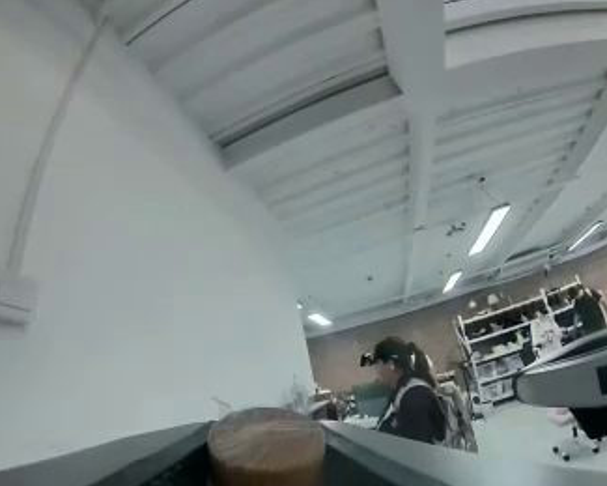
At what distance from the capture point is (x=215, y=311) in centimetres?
108.7

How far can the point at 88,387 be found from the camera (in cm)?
45.2

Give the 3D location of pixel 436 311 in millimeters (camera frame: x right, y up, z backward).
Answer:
(2765, -1349, -5528)

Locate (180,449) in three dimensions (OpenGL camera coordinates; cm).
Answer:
(-3.5, -6.1, -6.5)

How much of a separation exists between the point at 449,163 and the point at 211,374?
2.704 meters

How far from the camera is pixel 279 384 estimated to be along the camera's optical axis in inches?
56.34

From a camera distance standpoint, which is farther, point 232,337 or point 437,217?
point 437,217

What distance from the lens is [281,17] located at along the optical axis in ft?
3.982

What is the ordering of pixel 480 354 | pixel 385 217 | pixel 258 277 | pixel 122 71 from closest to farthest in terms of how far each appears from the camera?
pixel 122 71
pixel 258 277
pixel 385 217
pixel 480 354

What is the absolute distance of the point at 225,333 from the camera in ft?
3.590

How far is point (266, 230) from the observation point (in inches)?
87.50

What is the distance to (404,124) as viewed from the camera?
203.2 centimetres

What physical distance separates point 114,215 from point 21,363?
1.632 ft

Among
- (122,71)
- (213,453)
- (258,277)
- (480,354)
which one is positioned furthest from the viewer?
(480,354)

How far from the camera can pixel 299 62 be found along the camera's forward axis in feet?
4.764

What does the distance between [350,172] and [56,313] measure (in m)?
2.302

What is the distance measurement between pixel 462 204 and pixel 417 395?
9.024ft

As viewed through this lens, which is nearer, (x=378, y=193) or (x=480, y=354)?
(x=378, y=193)

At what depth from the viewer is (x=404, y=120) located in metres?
2.001

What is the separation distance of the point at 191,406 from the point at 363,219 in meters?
2.750

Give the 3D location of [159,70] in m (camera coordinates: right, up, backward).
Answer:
(-0.708, 0.920, -1.247)

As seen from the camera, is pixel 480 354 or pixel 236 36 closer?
pixel 236 36

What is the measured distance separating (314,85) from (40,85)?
1.392 m
